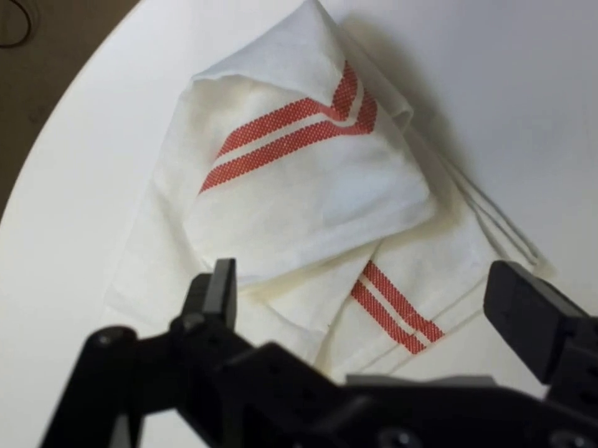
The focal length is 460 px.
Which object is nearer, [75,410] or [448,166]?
[75,410]

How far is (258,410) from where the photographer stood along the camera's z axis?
0.270ft

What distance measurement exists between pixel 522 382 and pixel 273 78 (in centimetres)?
24.4

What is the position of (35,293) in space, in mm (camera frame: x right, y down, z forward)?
(-205, 54, 344)

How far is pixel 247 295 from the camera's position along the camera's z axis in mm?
291

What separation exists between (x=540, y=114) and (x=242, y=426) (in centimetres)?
23.2

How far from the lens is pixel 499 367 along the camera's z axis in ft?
0.972

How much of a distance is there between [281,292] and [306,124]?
0.353ft

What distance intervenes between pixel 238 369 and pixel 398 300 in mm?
205

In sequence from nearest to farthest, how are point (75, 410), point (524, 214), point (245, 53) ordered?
point (75, 410) → point (245, 53) → point (524, 214)

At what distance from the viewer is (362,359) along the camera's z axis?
302 millimetres

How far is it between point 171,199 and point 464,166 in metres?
0.176

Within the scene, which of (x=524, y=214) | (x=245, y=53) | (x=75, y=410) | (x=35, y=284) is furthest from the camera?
(x=35, y=284)

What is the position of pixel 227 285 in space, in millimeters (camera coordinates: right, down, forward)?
(-22, 19, 137)

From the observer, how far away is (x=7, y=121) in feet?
3.976

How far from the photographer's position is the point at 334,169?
0.237 meters

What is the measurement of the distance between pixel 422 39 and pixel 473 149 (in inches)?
2.58

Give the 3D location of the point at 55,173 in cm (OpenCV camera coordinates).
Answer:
(-17.1, -3.5, 31.2)

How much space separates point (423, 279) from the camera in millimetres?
277

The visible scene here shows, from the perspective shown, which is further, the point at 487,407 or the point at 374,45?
the point at 374,45

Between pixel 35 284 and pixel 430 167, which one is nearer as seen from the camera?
pixel 430 167

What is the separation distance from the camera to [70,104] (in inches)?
11.64

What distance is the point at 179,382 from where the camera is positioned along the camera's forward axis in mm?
110
